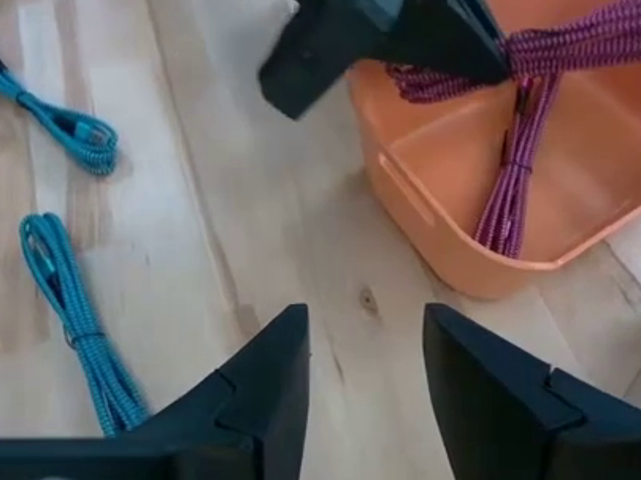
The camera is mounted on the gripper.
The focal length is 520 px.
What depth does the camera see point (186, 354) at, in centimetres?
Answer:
27.5
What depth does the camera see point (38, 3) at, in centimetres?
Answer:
41.0
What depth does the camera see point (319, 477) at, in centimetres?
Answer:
24.4
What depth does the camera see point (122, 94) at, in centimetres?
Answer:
36.3
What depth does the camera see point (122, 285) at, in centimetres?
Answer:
29.4
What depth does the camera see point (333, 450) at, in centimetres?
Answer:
25.0
